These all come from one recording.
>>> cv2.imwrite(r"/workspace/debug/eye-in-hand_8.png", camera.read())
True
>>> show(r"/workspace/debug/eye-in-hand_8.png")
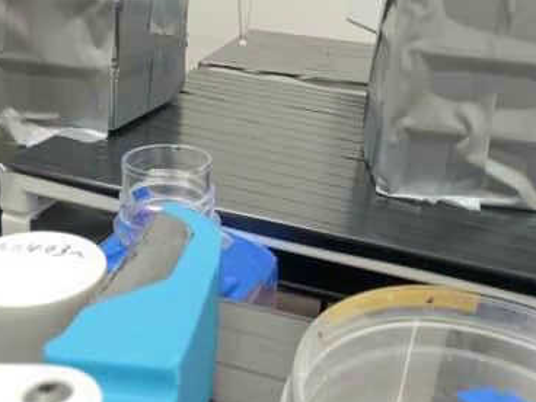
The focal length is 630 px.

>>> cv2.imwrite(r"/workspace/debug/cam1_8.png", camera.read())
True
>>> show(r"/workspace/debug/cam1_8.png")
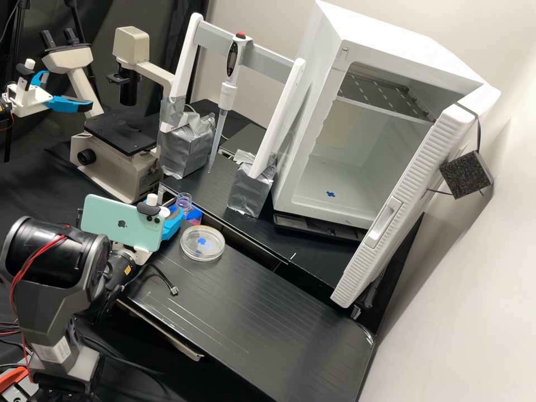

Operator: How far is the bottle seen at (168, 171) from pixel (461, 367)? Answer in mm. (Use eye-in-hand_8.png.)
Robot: It comes to 122 millimetres.
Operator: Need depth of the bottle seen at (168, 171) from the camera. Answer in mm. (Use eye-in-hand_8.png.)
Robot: Maybe 240 millimetres.
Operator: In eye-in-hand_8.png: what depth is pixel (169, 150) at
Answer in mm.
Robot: It's about 255 millimetres away.
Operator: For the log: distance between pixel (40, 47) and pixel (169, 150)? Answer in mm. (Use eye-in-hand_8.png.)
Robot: It's about 144 millimetres.
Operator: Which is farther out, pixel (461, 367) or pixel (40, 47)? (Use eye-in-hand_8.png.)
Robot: Pixel (40, 47) is more distant.
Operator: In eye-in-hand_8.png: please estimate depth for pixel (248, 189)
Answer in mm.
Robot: It's about 310 millimetres away.
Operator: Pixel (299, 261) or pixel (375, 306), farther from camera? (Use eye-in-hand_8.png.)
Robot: The farther one is pixel (299, 261).
